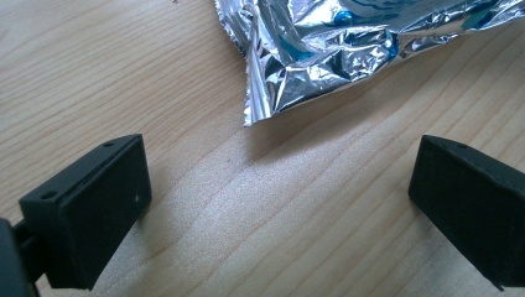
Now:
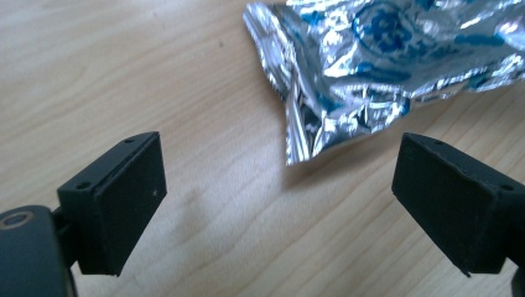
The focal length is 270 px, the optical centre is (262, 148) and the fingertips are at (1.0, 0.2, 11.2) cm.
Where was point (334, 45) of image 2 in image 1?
out of view
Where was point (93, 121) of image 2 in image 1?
[13, 93]
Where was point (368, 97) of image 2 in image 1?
[346, 42]
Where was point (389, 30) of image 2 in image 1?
out of view
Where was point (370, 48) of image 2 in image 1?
out of view
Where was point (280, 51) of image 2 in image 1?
[240, 0]
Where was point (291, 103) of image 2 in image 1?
[251, 55]
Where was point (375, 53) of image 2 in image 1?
[356, 1]
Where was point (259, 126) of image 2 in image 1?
[218, 90]
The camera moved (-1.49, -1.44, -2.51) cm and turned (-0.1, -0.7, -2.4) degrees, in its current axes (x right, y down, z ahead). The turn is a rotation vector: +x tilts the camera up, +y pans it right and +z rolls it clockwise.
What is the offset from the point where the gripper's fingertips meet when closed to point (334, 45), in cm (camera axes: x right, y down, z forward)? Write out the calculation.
Match in image 1: out of view, so can't triangulate
Depth by eye ≈ 14.8 cm
Right of the camera = (x - centre x) * depth / focal length = (334 - 262) * 14.8 / 270 = 3.9 cm
Down from the camera = (y - centre y) * depth / focal length = (45 - 148) * 14.8 / 270 = -5.6 cm
From the fingertips = (right, down, depth) - fingertips = (3.9, -5.6, 14.8) - (1.0, 0.2, 11.2) = (2.9, -5.8, 3.6) cm
Would closing now pinch that exact spot? no
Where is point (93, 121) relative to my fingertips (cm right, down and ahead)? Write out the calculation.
Match in image 1: (13, 93)
Lens distortion: small
With the camera's turn undone = (13, 93) rotated by (0.1, 0.7, 2.4) degrees = (21, 83)
Parallax in x = 21 - 93 = -72 px
Pixels from centre = 21 - 262 = -241 px
Depth = (focal length * move right - pixels from centre * move ahead) / parallax = (270 * (-1.49) - (-241) * (-2.51)) / (-72) = (-402.3 - 604.91) / (-72) = -1007.21 / (-72) = 14.0 cm
Right of the camera = (x - centre x) * depth / focal length = (93 - 262) * 14.0 / 270 = -8.8 cm
Down from the camera = (y - centre y) * depth / focal length = (121 - 148) * 14.0 / 270 = -1.4 cm
From the fingertips = (right, down, depth) - fingertips = (-8.8, -1.4, 14.0) - (1.0, 0.2, 11.2) = (-9.8, -1.6, 2.8) cm
Would closing now pinch that exact spot? no
